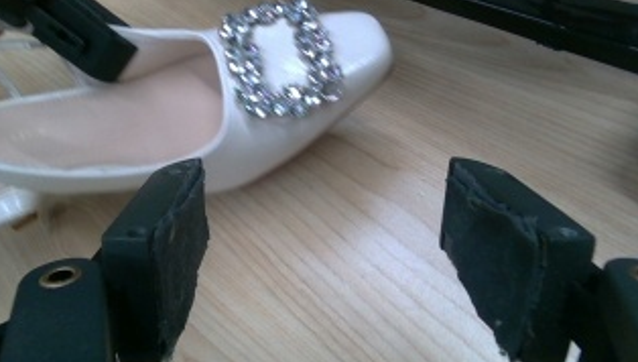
the spot at pixel x=338, y=320 depth ... 18.8 cm
measured depth of the rhinestone buckle seen at x=279, y=57 ... 17.4 cm
distance camera to the spot at pixel x=616, y=238 ... 18.1 cm
